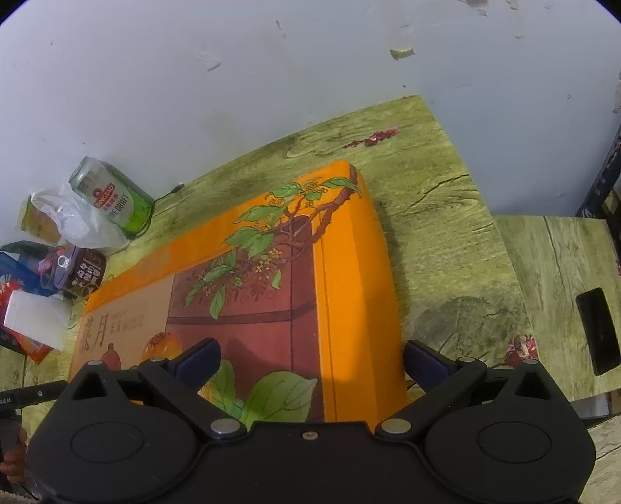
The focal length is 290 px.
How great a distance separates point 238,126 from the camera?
1.219 feet

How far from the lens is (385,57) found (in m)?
0.28

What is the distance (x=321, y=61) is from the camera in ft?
0.96

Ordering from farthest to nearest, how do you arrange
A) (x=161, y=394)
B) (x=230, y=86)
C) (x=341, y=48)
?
(x=230, y=86) > (x=341, y=48) > (x=161, y=394)

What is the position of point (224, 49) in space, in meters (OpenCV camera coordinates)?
(-0.106, -0.269, 0.265)

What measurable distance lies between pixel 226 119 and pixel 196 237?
0.776 feet

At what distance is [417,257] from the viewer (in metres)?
0.23

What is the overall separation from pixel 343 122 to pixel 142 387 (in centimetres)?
38.3

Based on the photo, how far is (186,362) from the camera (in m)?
0.10

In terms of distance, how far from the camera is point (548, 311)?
1.358ft

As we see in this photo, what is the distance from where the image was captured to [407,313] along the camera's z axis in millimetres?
218

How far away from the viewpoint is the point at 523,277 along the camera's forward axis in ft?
1.52

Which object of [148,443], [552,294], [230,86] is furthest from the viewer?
[552,294]

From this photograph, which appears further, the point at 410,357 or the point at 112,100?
the point at 112,100

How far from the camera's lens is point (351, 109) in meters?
0.36

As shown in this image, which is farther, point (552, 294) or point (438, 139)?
point (552, 294)

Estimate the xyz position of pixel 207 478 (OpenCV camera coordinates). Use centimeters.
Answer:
(-1.9, 3.7, 4.0)

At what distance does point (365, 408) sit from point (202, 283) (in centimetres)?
13.3

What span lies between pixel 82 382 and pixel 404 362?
132mm

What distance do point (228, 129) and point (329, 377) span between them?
1.244 feet

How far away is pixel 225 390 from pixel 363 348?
0.246ft

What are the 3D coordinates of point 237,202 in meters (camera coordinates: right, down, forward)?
(-0.098, -0.092, 0.368)

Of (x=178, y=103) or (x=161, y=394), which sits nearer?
(x=161, y=394)
